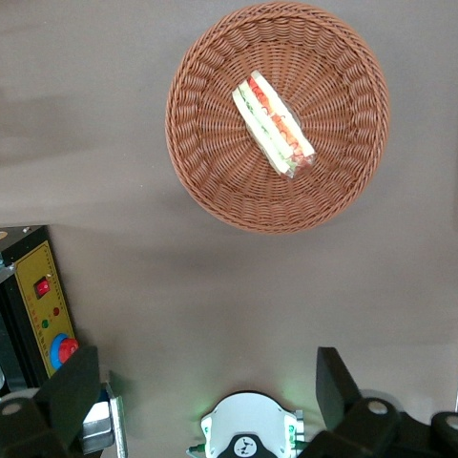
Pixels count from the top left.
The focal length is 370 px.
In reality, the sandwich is 53 millimeters wide.
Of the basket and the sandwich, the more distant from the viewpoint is the basket.
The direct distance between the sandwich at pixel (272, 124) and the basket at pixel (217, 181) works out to 137 millimeters.
